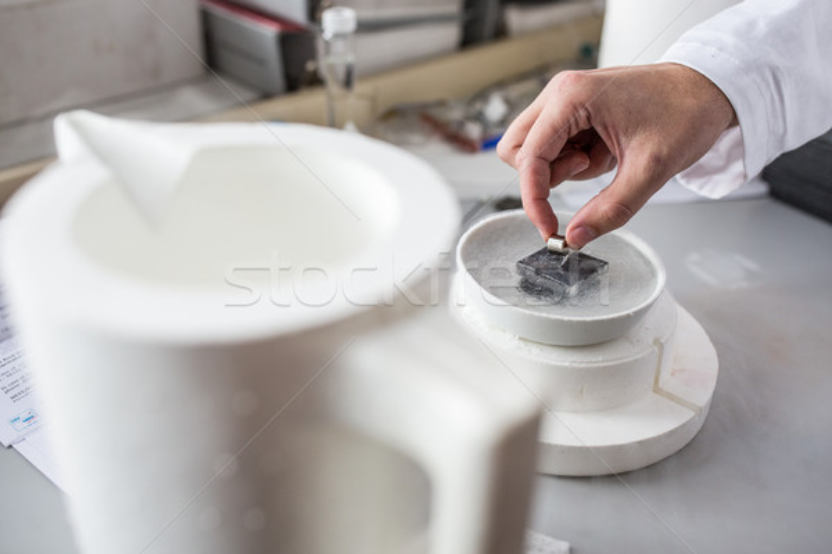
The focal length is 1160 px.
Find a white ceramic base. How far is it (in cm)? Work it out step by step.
Position in the image: (638, 417)
Edges: (542, 472), (717, 362)
Apparent span = sqrt((717 - 542)^2 + (472 - 362)^2) = 207 px
Physical span ≈ 12.5 cm
Depth = focal length * physical span / apparent span = 1160 * 12.5 / 207 = 70.0 cm
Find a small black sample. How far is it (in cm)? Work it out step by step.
Position in the image: (559, 273)
Edges: (520, 276), (606, 270)
Apparent span = sqrt((606 - 520)^2 + (276 - 270)^2) = 86 px
Physical span ≈ 5.3 cm
Depth = focal length * physical span / apparent span = 1160 * 5.3 / 86 = 71.5 cm
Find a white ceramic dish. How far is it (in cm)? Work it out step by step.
Position in the image: (563, 316)
Edges: (458, 269), (657, 297)
Apparent span = sqrt((657 - 458)^2 + (297 - 269)^2) = 201 px
Physical span ≈ 12.5 cm
Depth = focal length * physical span / apparent span = 1160 * 12.5 / 201 = 72.1 cm
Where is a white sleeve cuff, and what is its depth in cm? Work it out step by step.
Position in the image: (734, 140)
Edges: (714, 49), (734, 189)
Apparent span = sqrt((734 - 714)^2 + (189 - 49)^2) = 141 px
Physical span ≈ 9.8 cm
Depth = focal length * physical span / apparent span = 1160 * 9.8 / 141 = 80.6 cm
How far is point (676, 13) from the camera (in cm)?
90.4
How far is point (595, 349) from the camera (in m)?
0.697
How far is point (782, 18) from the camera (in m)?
0.785
